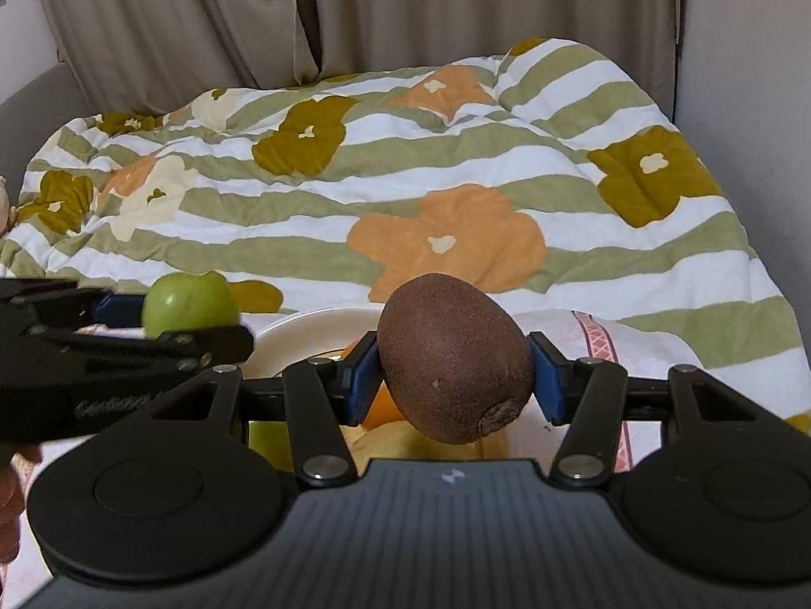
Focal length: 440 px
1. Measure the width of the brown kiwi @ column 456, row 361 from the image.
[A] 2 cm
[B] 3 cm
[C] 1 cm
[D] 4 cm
[D]
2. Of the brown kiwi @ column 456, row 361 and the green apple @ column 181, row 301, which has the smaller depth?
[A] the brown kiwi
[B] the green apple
[A]
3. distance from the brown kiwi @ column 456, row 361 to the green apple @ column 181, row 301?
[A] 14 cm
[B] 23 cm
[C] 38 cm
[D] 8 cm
[A]
